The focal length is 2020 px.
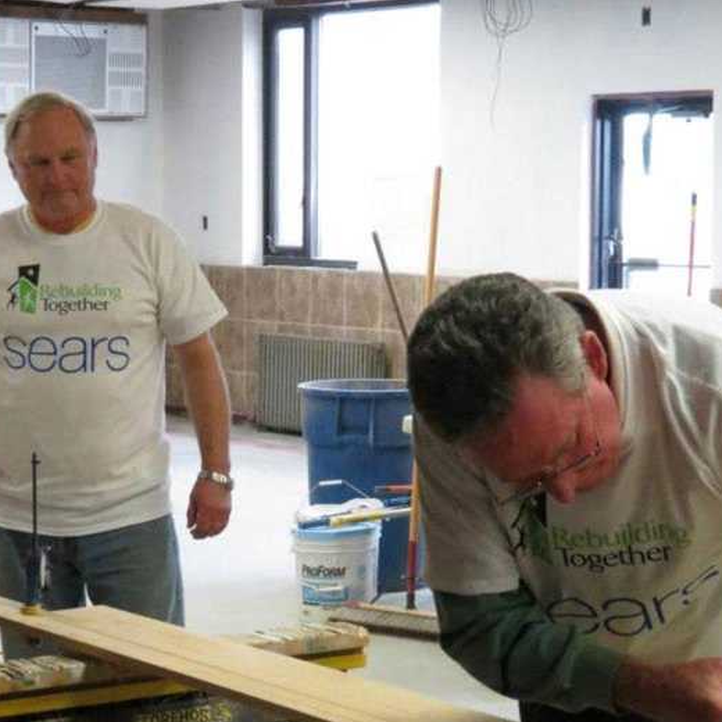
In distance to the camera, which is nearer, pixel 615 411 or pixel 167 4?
pixel 615 411

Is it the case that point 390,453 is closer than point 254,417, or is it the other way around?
point 390,453

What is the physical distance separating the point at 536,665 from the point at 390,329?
8658mm

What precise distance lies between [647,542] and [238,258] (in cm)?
987

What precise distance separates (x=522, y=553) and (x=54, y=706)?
3.03ft

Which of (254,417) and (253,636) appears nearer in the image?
(253,636)

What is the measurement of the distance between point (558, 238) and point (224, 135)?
2.82 meters

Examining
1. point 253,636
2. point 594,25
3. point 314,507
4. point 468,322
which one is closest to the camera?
point 468,322

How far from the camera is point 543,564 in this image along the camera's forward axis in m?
2.31

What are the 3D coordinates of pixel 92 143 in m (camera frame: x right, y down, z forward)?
(-0.52, -0.42, 3.90)

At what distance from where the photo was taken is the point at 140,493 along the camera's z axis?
3.82m

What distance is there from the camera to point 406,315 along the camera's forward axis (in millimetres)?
10656

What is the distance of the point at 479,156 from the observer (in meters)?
10.5

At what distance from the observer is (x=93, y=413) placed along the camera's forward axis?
12.5ft

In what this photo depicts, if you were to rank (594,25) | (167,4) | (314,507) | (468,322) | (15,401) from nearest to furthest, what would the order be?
(468,322) < (15,401) < (314,507) < (594,25) < (167,4)

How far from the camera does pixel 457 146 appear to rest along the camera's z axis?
1060cm

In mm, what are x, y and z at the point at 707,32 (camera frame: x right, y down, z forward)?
(1609, -1525, 9345)

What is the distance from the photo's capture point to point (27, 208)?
391 cm

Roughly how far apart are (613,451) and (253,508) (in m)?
6.73

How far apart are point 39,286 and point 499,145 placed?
6753 millimetres

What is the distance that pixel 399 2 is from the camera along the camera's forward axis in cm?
1115

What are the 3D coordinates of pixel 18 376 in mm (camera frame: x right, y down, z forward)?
(-648, 30, 3829)

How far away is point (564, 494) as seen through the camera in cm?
204
